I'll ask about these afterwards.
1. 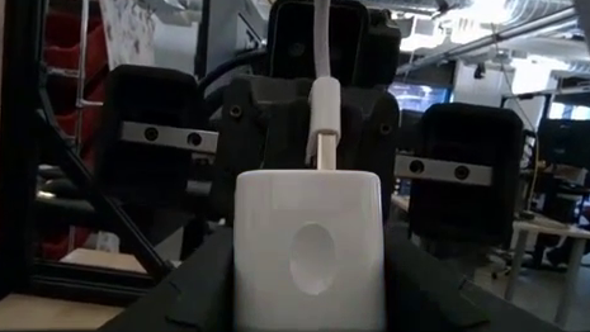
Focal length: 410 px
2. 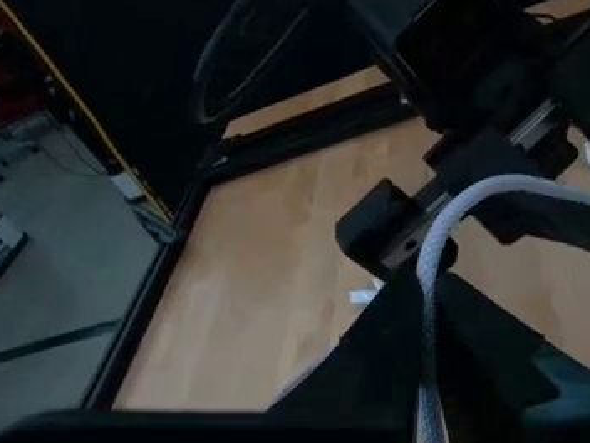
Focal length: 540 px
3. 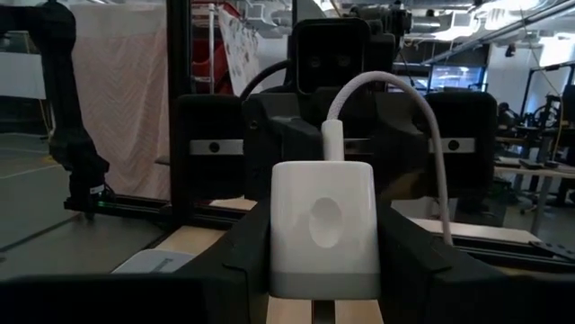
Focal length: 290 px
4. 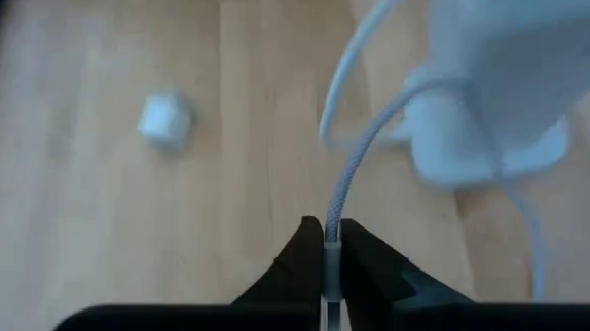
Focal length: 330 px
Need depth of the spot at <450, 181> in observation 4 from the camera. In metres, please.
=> Close to 0.218 m.
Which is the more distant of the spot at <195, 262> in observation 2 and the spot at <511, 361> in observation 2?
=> The spot at <195, 262> in observation 2 is the more distant one.
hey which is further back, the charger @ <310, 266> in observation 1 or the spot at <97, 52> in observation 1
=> I'd go with the spot at <97, 52> in observation 1.
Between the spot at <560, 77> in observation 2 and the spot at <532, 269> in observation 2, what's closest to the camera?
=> The spot at <560, 77> in observation 2 is closer to the camera.
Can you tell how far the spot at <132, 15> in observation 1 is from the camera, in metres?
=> Looks like 2.275 m.
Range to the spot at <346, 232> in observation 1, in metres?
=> Depth: 0.084 m.
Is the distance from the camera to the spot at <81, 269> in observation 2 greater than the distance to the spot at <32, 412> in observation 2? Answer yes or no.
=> Yes
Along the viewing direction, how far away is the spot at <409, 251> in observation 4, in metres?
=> Estimated at 0.220 m.
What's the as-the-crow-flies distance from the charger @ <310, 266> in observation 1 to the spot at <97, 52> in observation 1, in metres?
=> 2.244 m or so.
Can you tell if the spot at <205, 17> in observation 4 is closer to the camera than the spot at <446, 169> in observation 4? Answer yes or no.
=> No
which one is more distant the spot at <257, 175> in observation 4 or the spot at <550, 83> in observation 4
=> The spot at <257, 175> in observation 4.
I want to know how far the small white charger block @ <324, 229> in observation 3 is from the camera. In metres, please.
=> I'd estimate 0.082 m.
